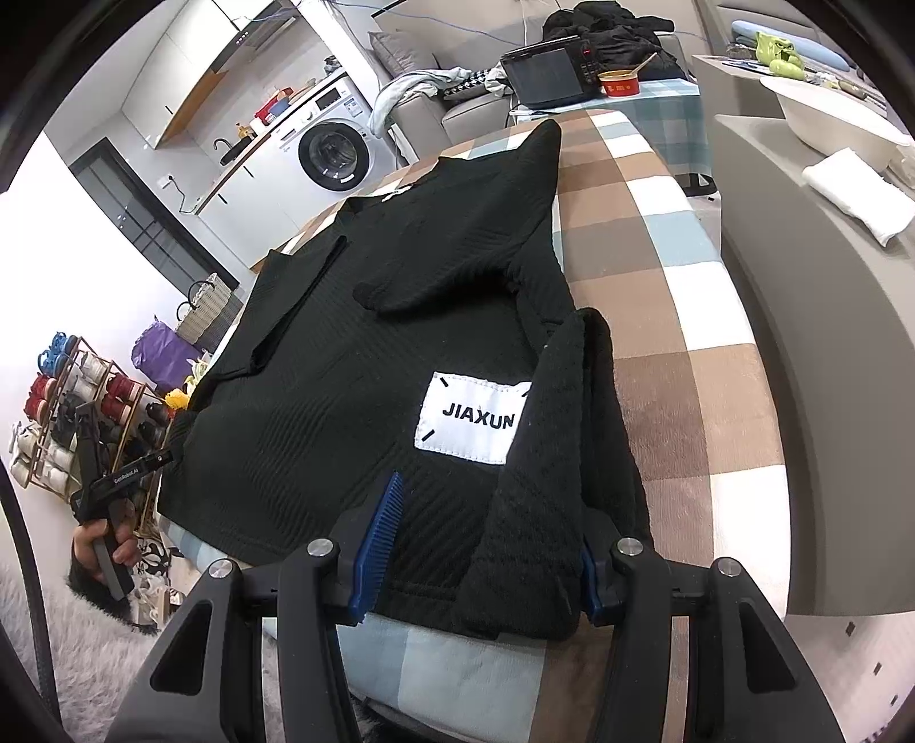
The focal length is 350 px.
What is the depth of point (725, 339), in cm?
14.4
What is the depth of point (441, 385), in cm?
19.6
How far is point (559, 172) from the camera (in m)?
0.31
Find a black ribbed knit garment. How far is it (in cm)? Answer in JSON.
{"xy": [443, 277], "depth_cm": 23.9}
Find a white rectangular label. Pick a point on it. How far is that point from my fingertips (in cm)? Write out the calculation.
Where the fingertips would meet: pixel (475, 490), depth ≈ 12.9 cm
White rectangular label: pixel (468, 419), depth ≈ 17.7 cm
Ahead = object depth - fingertip depth = 17.7 - 12.9 = 4.8 cm
Right of the fingertips ≈ -0.3 cm
Down from the fingertips ≈ -2.3 cm
Total distance = √(ahead² + right² + down²) = √(4.8² + (-0.3)² + (-2.3)²) = 5.3 cm
